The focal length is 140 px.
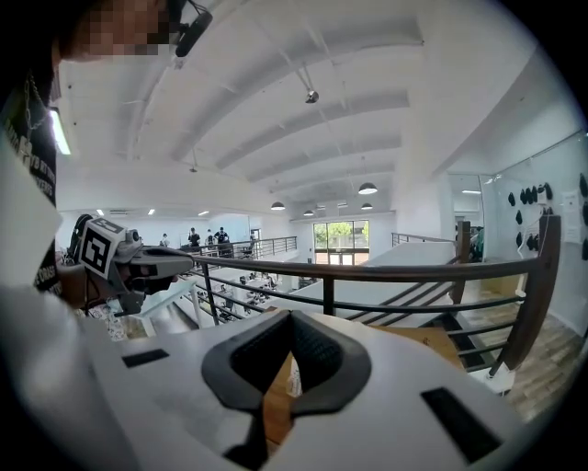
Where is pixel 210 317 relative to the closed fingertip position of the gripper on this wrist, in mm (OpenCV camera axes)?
(-1129, 994, 1485)

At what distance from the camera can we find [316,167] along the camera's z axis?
4686 millimetres

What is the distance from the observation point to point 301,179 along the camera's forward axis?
5.617 metres

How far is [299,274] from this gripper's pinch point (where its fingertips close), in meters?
0.738

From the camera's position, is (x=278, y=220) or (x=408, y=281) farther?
(x=278, y=220)

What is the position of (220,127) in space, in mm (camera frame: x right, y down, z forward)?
(-1674, -2588, 2445)

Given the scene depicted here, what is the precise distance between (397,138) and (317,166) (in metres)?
2.680

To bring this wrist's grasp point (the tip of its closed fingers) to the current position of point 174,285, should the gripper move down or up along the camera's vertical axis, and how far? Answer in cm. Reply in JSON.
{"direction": "down", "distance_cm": 42.5}

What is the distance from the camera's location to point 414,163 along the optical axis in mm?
2436

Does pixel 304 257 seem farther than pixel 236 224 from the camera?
Yes

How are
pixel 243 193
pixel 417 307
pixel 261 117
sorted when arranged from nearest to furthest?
1. pixel 417 307
2. pixel 261 117
3. pixel 243 193

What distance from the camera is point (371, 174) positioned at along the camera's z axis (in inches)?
177.54

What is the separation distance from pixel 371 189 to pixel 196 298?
167.03 inches

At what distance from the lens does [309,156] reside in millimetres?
4173

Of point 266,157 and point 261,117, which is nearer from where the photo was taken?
point 261,117

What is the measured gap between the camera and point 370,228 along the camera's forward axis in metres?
5.727

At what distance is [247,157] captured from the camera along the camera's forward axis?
3.936 meters

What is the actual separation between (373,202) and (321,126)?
13.413 feet

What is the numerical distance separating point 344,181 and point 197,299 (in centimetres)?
605.5

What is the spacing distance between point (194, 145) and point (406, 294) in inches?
199.90

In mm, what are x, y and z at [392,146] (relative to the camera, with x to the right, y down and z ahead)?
(2760, -2640, 2991)

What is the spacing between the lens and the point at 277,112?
91.19 inches

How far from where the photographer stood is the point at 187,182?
11.443ft

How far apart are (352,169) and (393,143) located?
1898 mm

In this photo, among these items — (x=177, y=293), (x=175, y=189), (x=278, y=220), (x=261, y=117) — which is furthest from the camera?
(x=278, y=220)

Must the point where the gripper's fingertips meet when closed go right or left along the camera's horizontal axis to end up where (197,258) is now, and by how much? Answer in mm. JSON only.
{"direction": "left", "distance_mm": 1126}

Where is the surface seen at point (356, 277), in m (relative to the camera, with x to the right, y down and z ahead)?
(0.316, 0.188, 0.670)
